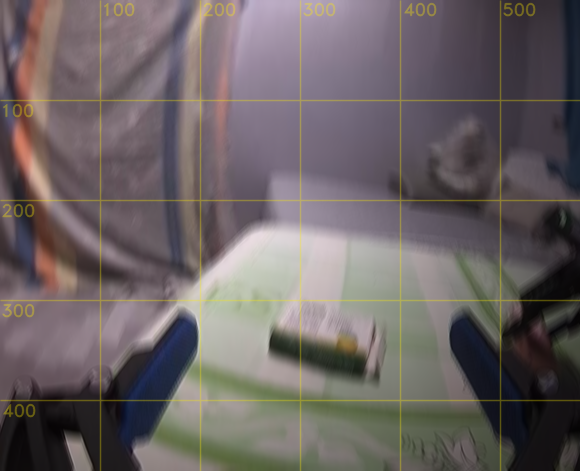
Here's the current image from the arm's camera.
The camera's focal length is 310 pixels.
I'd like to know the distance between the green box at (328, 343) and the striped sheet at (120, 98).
1326mm
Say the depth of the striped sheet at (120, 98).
1117mm
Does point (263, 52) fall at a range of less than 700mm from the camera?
no
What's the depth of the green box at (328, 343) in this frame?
289mm
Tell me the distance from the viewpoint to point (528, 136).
1883mm
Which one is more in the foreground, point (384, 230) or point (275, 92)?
point (384, 230)
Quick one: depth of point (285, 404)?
238mm
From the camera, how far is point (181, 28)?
1055mm
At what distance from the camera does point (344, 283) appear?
455mm
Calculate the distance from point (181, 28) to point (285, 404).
1374mm
